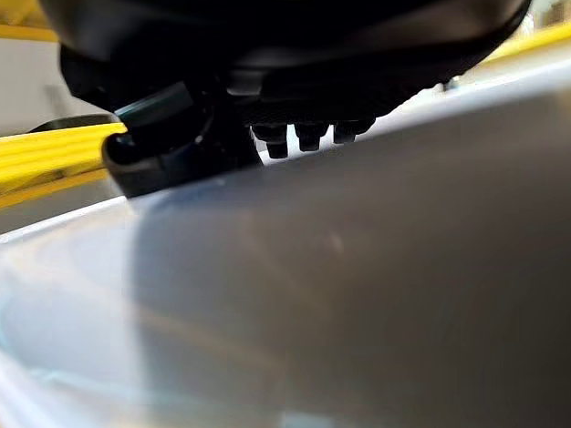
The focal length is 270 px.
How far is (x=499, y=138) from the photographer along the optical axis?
0.069 m

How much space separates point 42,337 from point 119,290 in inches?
0.96

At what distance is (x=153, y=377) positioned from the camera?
6.1 centimetres

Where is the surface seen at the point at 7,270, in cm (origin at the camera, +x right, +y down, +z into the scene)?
(-9.5, 1.9, 9.3)

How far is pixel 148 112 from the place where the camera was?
0.149 ft

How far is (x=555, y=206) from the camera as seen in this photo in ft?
0.159

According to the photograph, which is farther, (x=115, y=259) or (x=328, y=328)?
(x=115, y=259)

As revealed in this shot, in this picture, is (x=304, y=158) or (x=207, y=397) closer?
(x=207, y=397)

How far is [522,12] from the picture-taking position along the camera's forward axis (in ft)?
0.142

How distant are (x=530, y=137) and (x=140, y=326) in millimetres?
98

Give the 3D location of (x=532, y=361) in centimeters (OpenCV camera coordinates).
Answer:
(3.3, 2.0, 3.6)

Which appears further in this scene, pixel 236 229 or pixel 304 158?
pixel 304 158

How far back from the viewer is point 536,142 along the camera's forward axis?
0.065m

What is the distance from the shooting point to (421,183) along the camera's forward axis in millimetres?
60

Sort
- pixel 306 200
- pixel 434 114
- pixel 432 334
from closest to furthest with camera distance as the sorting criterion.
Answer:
pixel 432 334 < pixel 306 200 < pixel 434 114

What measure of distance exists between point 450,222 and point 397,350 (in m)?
0.026

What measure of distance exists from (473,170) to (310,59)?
1.76 inches

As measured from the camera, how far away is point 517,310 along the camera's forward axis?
0.040 metres

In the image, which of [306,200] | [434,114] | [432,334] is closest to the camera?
[432,334]

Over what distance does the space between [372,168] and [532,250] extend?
0.034 m

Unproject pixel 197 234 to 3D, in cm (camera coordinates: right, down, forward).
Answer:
(-1.9, 0.5, 6.0)

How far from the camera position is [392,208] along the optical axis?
5.7 centimetres
